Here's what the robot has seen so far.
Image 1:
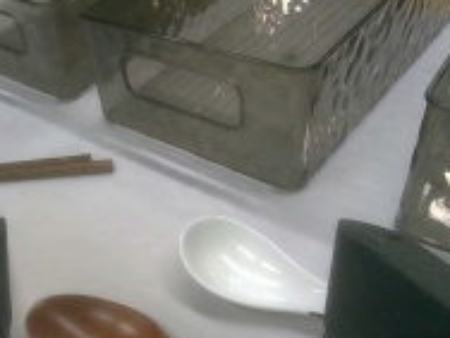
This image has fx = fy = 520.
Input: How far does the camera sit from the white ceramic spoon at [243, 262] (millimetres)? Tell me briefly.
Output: Roughly 248 mm from the viewpoint.
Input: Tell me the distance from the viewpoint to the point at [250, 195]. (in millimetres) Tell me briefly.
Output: Roughly 301 mm.
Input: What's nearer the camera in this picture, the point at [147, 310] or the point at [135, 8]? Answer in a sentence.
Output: I'd say the point at [147, 310].
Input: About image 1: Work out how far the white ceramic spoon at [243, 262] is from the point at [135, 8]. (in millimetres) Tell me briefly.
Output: About 199 mm.
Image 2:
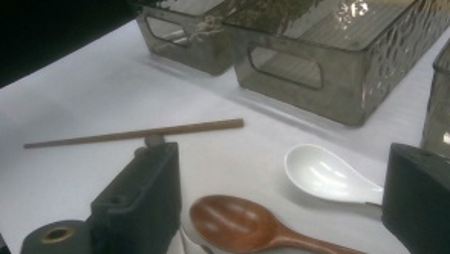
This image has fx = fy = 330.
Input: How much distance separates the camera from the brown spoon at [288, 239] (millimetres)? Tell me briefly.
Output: About 210 mm.
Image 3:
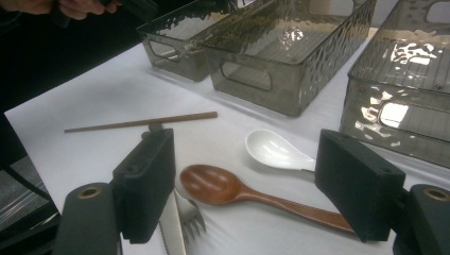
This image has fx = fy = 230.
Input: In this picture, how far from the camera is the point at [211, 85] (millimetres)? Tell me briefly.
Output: About 386 mm.
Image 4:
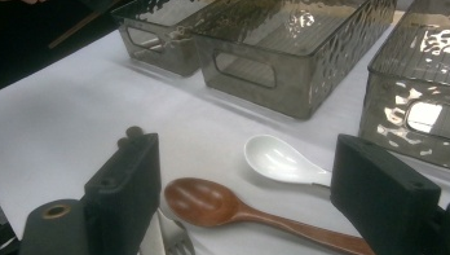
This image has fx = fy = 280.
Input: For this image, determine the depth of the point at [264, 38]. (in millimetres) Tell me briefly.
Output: Around 445 mm.
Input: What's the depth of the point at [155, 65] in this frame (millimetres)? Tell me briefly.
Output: Depth: 435 mm.
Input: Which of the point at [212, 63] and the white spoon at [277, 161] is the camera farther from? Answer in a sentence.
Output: It's the point at [212, 63].
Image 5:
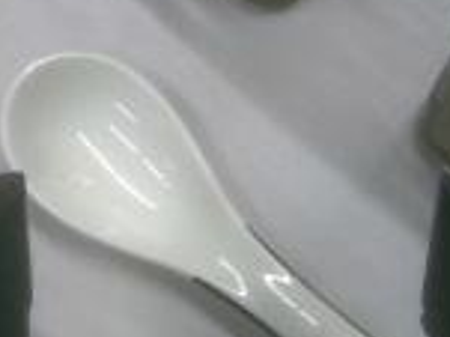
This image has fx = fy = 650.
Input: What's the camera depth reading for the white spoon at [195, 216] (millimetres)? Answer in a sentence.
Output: I'd say 160 mm.
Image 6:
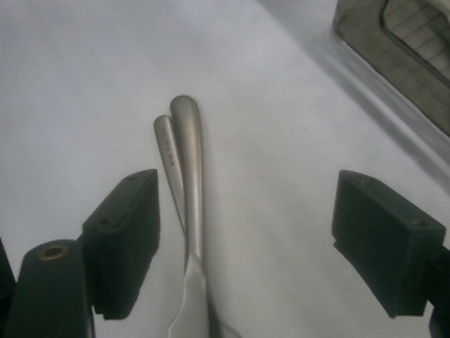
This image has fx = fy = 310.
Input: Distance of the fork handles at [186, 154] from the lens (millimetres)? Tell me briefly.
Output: Depth: 191 mm.
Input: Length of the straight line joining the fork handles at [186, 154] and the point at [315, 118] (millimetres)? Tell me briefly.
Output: Straight line: 83 mm.
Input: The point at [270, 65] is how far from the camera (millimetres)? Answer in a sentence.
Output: I'd say 206 mm.
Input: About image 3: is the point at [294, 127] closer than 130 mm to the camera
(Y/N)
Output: N
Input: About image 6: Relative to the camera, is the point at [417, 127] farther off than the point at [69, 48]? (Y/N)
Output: N
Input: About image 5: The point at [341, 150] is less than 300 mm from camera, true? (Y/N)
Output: Y
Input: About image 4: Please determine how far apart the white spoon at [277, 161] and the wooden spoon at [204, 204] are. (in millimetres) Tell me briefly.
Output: 74 mm or so.
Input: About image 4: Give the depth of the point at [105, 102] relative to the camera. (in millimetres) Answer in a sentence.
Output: It's roughly 391 mm from the lens.
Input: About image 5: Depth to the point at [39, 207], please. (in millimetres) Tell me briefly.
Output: 173 mm or so.
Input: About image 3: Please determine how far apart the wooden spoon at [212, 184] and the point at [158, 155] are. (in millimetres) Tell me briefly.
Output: Around 153 mm.
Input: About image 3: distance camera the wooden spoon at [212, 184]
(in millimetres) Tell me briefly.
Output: 224 mm from the camera.
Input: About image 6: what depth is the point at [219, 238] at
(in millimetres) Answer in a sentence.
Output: It's roughly 176 mm from the lens.
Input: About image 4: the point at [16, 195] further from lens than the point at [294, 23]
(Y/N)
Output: N
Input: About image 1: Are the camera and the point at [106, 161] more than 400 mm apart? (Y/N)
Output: N
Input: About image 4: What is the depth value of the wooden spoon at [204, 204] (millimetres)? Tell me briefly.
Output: Maybe 222 mm.
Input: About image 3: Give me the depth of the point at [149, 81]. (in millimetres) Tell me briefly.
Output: About 435 mm from the camera.
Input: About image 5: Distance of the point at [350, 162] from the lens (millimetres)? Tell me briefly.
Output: 179 mm or so.
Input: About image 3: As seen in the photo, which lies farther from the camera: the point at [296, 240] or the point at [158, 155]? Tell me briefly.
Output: The point at [296, 240], by depth.
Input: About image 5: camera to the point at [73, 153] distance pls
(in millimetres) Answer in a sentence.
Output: The camera is 165 mm from the point at [73, 153].
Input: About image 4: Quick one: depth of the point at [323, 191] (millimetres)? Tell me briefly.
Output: 233 mm.
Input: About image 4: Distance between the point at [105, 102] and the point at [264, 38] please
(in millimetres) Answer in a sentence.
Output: They're about 258 mm apart.
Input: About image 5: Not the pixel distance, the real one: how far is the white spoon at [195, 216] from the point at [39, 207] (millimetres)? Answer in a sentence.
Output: It comes to 45 mm.
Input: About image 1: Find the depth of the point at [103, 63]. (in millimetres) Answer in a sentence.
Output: I'd estimate 326 mm.
